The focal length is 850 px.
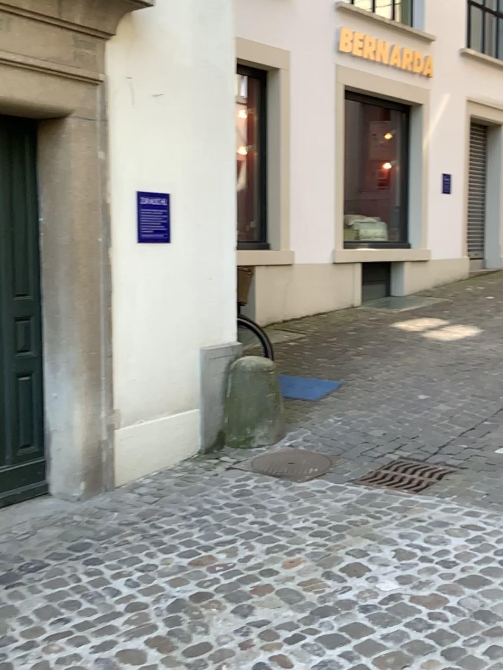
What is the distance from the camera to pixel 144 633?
291 centimetres

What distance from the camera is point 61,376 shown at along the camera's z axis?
172 inches

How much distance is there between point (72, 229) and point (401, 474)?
2.14 m

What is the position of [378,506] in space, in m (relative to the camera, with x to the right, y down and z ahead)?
(0.61, 0.83, 4.08)

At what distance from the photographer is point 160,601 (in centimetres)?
315

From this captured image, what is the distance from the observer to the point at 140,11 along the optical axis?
14.7 ft

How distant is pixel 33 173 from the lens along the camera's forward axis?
4.32 m

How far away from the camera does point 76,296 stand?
4325 mm

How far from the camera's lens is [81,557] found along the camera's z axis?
3.61 meters

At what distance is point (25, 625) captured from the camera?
3.02 metres

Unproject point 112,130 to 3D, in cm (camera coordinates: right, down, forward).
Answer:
(-72, -107, 443)

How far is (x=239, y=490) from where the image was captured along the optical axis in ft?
14.7

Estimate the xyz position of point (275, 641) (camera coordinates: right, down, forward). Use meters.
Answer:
(0.08, 1.01, 2.81)

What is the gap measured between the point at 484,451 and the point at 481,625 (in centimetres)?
207
